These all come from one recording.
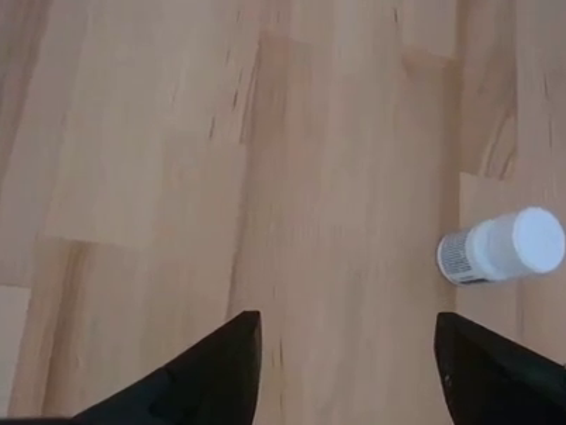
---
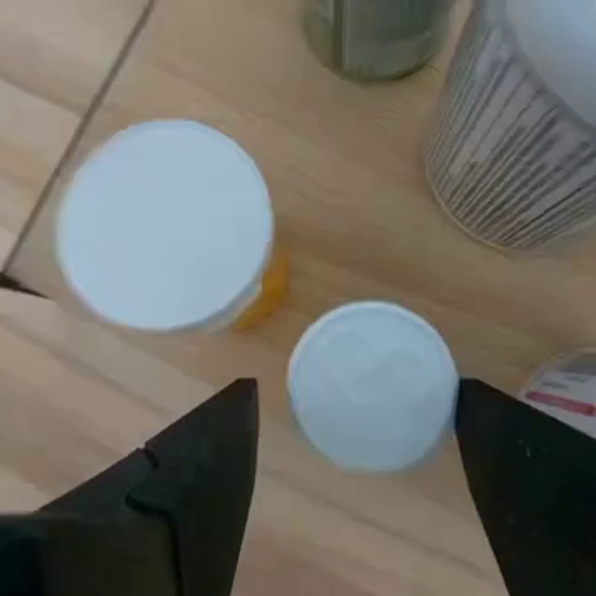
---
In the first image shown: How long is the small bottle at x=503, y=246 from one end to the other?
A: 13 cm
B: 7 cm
B
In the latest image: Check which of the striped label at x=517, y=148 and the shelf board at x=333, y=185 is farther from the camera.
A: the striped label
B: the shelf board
B
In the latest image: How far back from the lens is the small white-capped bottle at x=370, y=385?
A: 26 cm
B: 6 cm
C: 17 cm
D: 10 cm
D
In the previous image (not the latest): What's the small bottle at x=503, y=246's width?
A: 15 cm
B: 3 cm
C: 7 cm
B
